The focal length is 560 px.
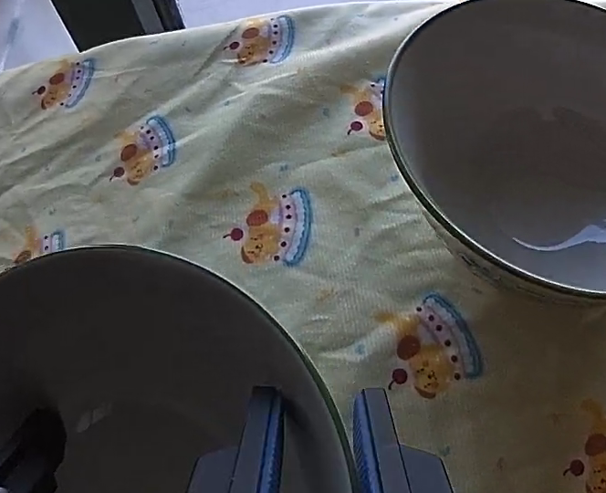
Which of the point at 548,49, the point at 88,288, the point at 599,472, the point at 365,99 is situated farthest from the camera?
the point at 365,99

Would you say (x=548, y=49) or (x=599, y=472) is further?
(x=548, y=49)

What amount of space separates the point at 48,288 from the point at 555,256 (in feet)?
0.541

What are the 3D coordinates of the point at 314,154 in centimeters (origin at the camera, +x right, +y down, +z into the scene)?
(0.5, -4.1, 24.8)

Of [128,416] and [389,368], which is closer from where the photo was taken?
[128,416]

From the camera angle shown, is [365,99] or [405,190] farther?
[365,99]

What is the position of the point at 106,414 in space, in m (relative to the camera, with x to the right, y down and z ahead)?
(-0.055, 0.046, 0.144)

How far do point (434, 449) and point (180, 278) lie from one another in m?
0.114

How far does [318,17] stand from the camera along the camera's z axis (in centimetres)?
28.9

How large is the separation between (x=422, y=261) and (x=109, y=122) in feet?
0.563

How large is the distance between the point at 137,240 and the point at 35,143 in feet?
0.320

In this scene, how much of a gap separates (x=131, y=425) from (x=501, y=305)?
0.459 ft

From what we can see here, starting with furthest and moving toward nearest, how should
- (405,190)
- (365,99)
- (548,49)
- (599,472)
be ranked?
(365,99) → (405,190) → (548,49) → (599,472)

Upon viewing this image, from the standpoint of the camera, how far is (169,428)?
0.468 ft

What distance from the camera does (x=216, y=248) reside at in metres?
0.231

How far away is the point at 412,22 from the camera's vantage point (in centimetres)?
27.7

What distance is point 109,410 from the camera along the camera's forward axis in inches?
5.68

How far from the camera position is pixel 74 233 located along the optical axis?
0.245 meters

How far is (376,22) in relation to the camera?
0.282m

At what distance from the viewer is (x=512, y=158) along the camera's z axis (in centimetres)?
20.2

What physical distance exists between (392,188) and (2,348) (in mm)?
164

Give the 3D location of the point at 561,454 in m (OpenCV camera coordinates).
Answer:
(0.092, 0.074, 0.176)

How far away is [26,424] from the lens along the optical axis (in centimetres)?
13.6
